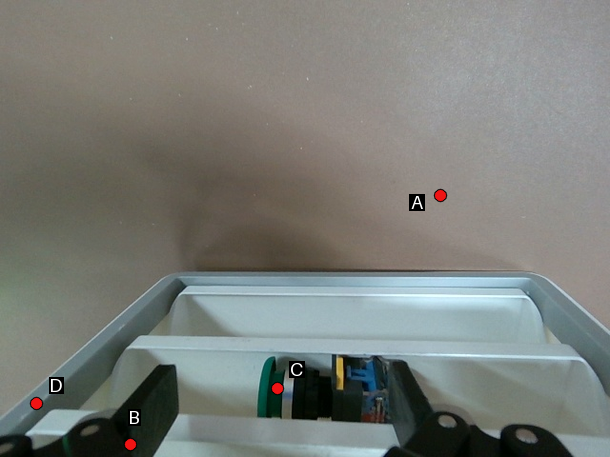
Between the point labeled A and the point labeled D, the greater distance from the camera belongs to the point labeled A.
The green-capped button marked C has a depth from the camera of 7 inches.
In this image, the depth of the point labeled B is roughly 4 inches.
